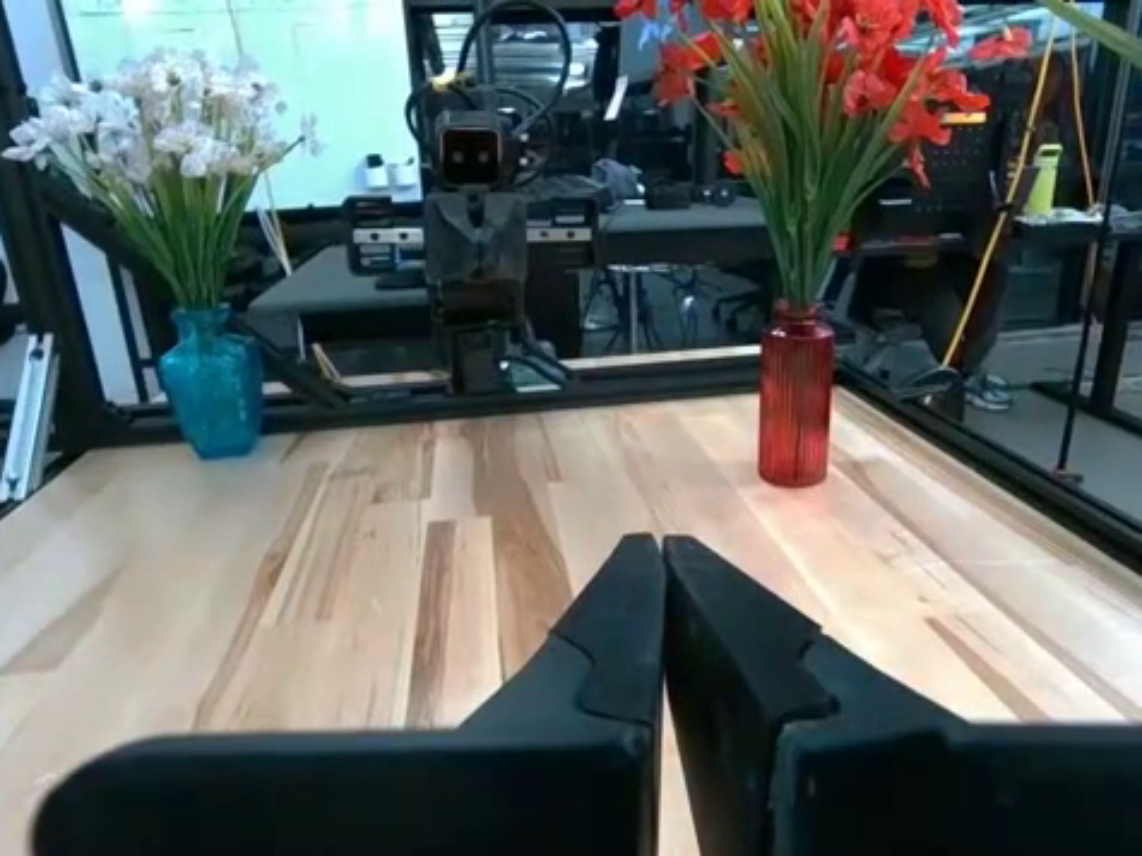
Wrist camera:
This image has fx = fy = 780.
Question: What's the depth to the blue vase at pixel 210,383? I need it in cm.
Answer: around 64.9 cm

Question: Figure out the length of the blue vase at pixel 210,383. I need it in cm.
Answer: around 12.8 cm

